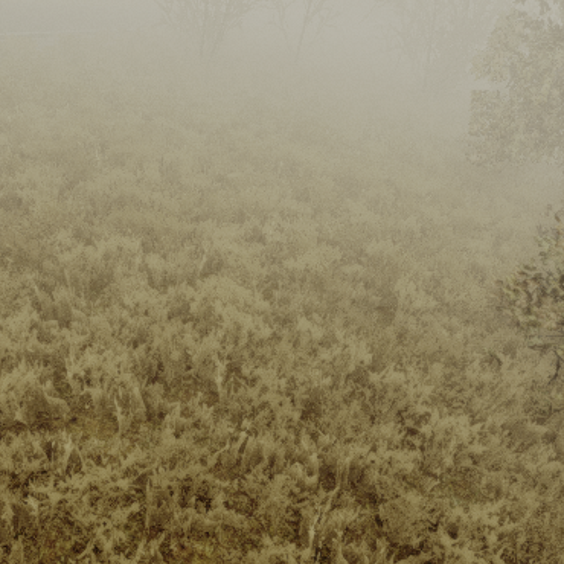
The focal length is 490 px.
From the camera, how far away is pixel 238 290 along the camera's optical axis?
209 inches

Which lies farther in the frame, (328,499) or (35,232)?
(35,232)

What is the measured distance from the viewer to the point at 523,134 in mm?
12262

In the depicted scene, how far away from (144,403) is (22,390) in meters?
1.05

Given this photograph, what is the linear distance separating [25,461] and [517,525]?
3521 mm

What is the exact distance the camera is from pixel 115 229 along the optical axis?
6565mm

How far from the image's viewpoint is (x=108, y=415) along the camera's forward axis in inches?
163

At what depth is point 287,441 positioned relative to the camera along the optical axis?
3.91m

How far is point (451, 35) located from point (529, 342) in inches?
839

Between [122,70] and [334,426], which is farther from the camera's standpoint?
[122,70]

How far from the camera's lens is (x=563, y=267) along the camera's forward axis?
18.9ft

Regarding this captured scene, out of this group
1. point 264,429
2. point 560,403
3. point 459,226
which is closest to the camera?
point 264,429

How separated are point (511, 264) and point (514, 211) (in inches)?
160

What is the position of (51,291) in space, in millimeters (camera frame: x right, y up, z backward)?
(-2691, -124, -5436)

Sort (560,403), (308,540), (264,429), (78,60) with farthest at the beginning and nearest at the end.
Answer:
(78,60)
(560,403)
(264,429)
(308,540)

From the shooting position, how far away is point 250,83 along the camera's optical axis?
17.7 metres

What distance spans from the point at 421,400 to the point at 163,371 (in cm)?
249

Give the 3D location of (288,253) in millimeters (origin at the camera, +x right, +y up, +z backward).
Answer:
(60, 348, -6791)

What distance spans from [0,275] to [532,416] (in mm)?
5664

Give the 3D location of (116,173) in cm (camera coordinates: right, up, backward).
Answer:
(-265, 169, -775)

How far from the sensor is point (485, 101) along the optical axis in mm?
12559

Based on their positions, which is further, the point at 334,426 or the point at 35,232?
the point at 35,232

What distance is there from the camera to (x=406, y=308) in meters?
6.23
